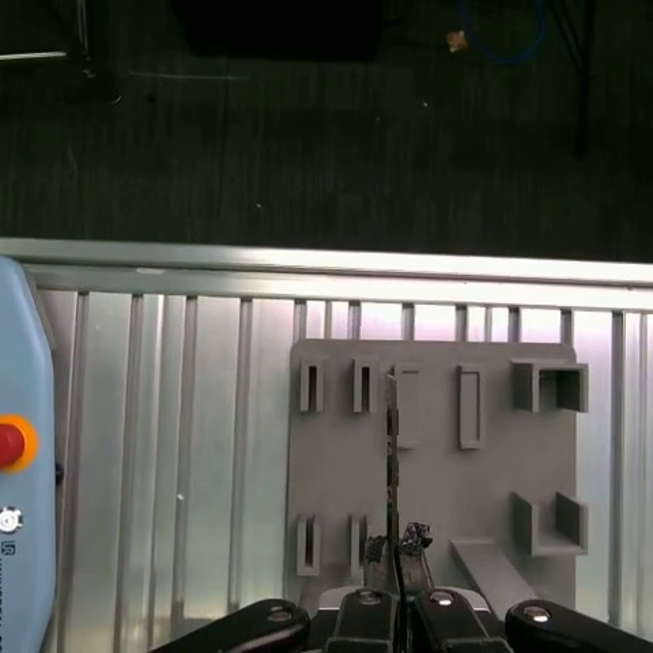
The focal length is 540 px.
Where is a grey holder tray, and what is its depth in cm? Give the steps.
Position in the image: (486, 408)
Endpoints: (289, 475), (575, 481)
Span in the image = sqrt((575 - 289)^2 + (481 - 475)^2) = 286 px
True span ≈ 20.6 cm
Depth = focal length * true span / span in the image = 540 * 20.6 / 286 = 38.9 cm
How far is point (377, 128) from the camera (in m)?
1.196
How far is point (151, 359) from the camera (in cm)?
38.9
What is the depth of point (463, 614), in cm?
11.0
